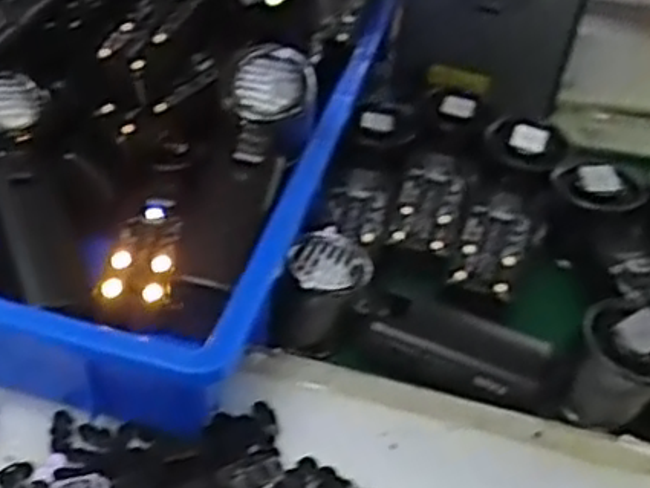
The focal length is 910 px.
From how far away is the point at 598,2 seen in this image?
3.209 ft

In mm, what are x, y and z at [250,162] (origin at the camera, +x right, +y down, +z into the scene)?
(-47, -47, 550)

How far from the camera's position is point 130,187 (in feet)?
1.918

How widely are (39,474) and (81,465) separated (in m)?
0.022

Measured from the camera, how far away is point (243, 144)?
559mm

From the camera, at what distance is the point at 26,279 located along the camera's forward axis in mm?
512

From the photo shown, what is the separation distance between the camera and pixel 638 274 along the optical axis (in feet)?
1.946

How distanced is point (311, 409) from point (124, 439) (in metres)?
0.103

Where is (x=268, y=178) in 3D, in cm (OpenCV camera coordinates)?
(-3.6, -3.8, 54.7)

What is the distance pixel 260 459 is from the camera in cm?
45.9

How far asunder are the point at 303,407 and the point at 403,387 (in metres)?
0.066

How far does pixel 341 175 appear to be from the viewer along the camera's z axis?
0.641 metres

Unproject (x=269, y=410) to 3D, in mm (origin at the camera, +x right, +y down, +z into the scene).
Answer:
(-31, 91, 491)

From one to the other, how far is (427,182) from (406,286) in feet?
0.350

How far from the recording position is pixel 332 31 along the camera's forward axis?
2.202 feet

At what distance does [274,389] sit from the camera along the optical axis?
50.8 centimetres
